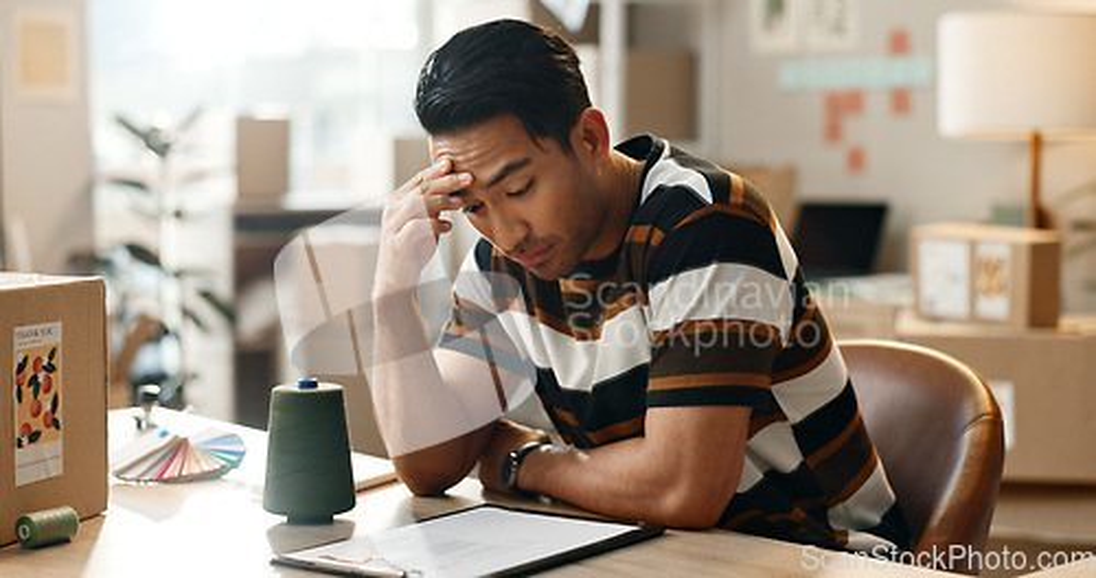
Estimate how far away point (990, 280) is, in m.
3.039
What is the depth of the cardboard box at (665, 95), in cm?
434.8
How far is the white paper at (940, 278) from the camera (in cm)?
316.0
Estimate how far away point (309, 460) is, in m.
1.350
